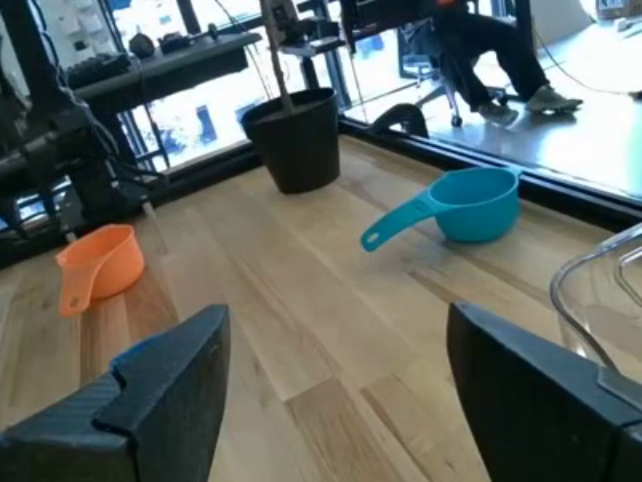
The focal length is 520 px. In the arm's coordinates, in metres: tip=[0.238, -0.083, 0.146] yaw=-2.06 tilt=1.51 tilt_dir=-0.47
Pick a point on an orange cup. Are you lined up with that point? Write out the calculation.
Orange cup: at (101, 263)
Where the gripper would land if it went straight down: below the image
Gap right in the image ≈ -0.238 m
Gap up in the image ≈ 0.355 m
Image right, in the arm's axes = (cos(yaw), sin(yaw)) = (cos(-2.06), sin(-2.06)) = (-0.470, -0.883)
Image up, in the arm's axes = (-sin(yaw), cos(yaw)) = (0.883, -0.470)
Move = gap right * image right + gap up * image up = -0.238 * (-0.470, -0.883) + 0.355 * (0.883, -0.470) = (0.425, 0.043) m
Goal = tip + move = (0.238, -0.083) + (0.425, 0.043) = (0.663, -0.040) m
Length of the move = sqrt(0.425^2 + 0.043^2) = 0.427 m
Lined up (within 0.02 m)? 0.427 >= 0.02, so no
